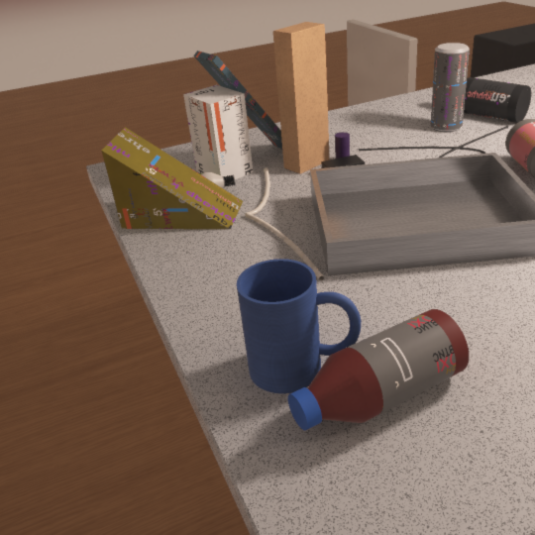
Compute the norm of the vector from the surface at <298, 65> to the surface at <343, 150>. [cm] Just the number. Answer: 15.1
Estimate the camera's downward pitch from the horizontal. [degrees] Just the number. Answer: 33
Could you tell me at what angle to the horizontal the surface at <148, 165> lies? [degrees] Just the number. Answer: 37
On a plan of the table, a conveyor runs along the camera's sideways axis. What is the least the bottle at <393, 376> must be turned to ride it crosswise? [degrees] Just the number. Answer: 65
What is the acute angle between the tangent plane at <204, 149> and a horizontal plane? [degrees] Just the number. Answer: 90
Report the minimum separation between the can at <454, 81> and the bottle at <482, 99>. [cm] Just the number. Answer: 2.8
